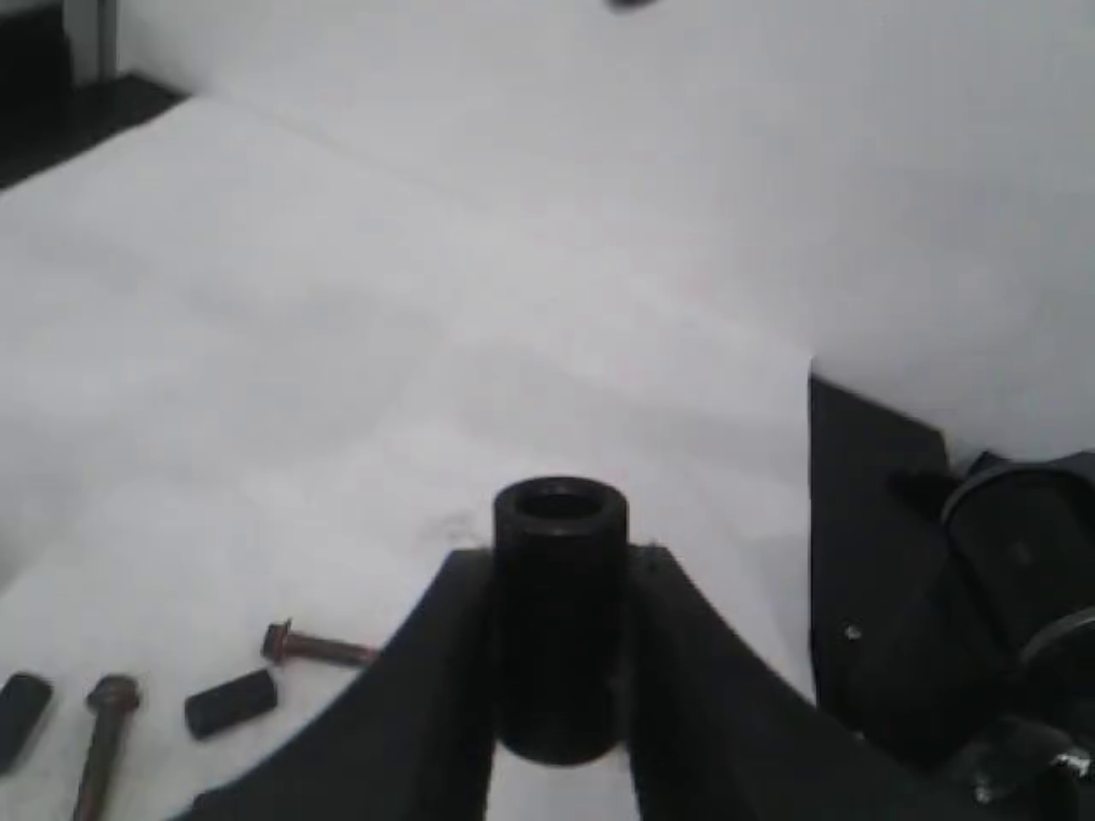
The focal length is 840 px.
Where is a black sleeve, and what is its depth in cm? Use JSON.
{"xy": [562, 642], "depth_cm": 10.4}
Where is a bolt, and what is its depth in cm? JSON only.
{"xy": [317, 649], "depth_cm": 37.7}
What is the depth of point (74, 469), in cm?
41.5
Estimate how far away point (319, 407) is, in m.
0.490
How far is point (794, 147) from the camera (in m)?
0.566
